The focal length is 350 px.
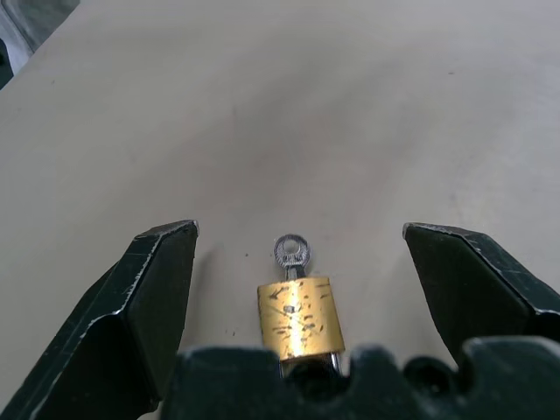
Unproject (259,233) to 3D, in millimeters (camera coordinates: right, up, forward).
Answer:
(-6, -8, 117)

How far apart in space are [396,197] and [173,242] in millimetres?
81

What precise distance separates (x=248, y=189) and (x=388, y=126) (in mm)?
65

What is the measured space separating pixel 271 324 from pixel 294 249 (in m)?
0.027

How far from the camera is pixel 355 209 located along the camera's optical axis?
0.400 ft

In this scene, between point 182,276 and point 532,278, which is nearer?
point 532,278

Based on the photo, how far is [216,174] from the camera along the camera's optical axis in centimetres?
13.0

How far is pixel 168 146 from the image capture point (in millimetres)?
138

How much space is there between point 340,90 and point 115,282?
0.129 m

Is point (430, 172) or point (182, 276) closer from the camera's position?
point (182, 276)

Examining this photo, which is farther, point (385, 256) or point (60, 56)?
point (60, 56)

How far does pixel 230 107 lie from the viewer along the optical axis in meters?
0.150

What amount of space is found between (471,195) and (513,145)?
0.114 feet

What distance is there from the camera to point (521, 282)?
0.063m

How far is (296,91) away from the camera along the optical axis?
156mm

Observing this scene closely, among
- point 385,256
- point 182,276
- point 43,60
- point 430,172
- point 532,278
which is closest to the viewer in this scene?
point 532,278

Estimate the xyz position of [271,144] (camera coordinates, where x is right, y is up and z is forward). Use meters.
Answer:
(-0.002, 0.026, 0.139)

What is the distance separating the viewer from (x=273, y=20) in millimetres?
187

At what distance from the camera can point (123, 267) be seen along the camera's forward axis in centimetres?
6.6

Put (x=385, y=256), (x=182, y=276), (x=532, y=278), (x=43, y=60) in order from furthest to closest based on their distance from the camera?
(x=43, y=60), (x=385, y=256), (x=182, y=276), (x=532, y=278)

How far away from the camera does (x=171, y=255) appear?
0.264 ft

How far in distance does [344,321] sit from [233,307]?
3.3 cm

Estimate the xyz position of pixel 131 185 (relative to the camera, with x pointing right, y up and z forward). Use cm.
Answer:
(-5.3, 0.9, 12.7)
